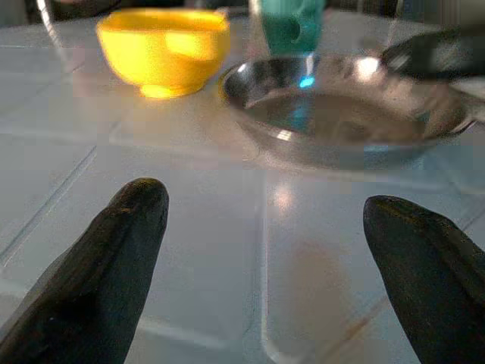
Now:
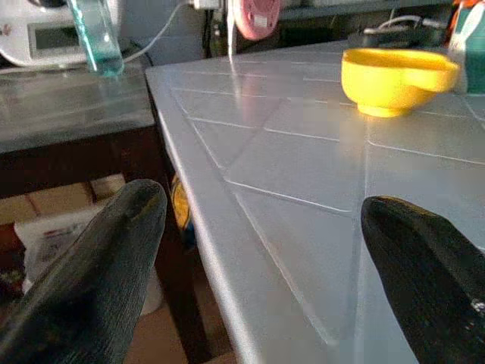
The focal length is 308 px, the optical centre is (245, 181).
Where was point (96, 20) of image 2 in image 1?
out of view
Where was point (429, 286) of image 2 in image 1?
on the gripper
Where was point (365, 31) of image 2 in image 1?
out of view
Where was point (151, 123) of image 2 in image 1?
out of view
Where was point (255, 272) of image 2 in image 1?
out of view
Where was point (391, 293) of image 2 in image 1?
on the gripper
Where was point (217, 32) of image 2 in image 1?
out of view
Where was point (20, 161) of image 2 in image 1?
out of view
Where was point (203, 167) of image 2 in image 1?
out of view
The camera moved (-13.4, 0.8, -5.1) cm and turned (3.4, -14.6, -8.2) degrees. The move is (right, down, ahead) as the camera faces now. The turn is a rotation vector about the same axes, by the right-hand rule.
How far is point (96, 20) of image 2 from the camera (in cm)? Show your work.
Same point in image 1: out of view, so can't triangulate
Estimated depth ≈ 53.0 cm
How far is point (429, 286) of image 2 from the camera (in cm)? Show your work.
Same point in image 1: it moves with the camera, so can't triangulate
Estimated depth ≈ 6.8 cm
